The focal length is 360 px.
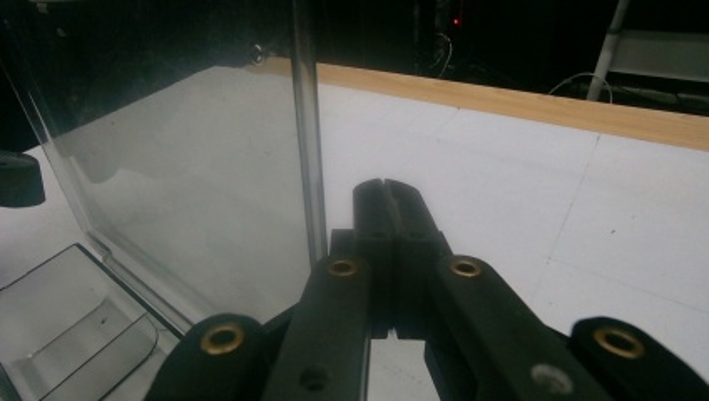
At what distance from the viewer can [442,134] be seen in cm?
31.9

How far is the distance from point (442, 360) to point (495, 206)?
193mm

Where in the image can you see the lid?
(183,192)

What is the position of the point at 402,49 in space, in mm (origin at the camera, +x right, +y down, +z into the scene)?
(224, -694, 1648)

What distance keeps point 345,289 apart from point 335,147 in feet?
0.876

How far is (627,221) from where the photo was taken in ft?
0.721

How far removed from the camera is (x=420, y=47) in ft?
5.566

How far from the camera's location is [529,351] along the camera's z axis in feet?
0.167

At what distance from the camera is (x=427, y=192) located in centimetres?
26.2

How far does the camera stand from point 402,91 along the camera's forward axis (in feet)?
1.415

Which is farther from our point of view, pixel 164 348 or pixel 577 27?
pixel 577 27

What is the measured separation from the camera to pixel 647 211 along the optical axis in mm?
224

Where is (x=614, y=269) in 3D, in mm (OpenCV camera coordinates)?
(142, 37, 195)

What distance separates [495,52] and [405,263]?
177.2 centimetres

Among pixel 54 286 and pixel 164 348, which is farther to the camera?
pixel 54 286

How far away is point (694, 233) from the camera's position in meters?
0.208

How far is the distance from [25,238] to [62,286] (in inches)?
3.30
